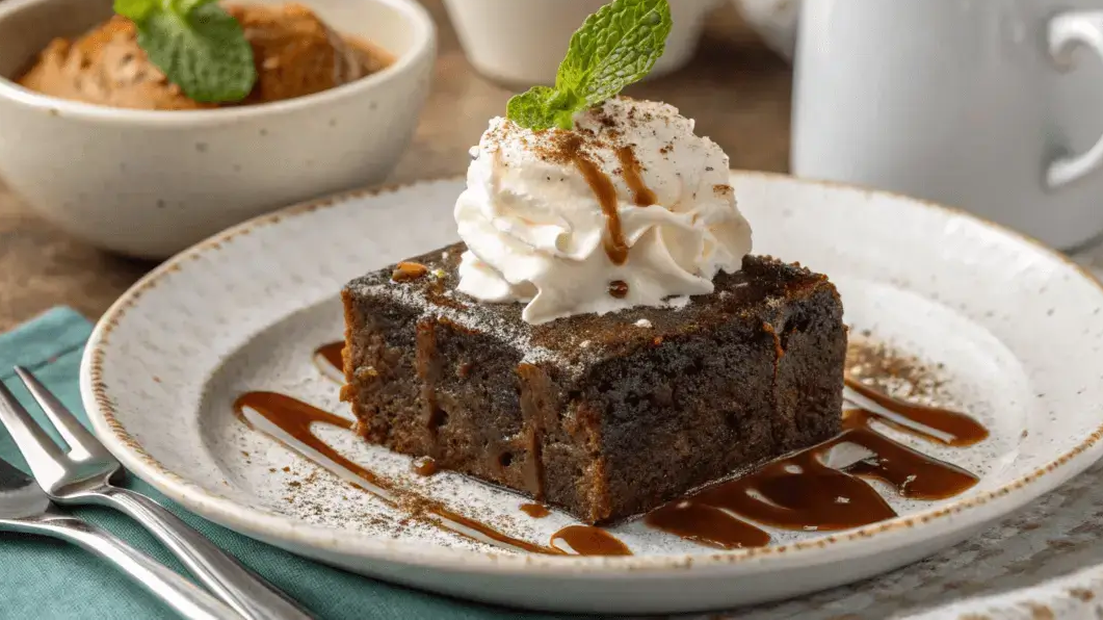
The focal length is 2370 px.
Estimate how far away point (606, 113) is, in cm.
53.9
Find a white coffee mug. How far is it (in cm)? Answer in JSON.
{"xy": [973, 65], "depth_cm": 61.7}
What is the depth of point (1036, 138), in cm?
62.2
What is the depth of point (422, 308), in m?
0.526
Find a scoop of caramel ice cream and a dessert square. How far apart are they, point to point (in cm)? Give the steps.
Scoop of caramel ice cream: pixel (145, 86), depth ≈ 61.5 cm
Dessert square: pixel (597, 382), depth ≈ 49.8 cm
Gap across the image ≈ 13.5 cm
Depth gap = 61.5 - 49.8 = 11.7 cm
Straight-line distance = √(gap across the image² + depth gap²) = √(13.5² + 11.7²) = 17.9 cm
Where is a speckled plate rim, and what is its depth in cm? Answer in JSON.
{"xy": [611, 567], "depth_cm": 45.2}
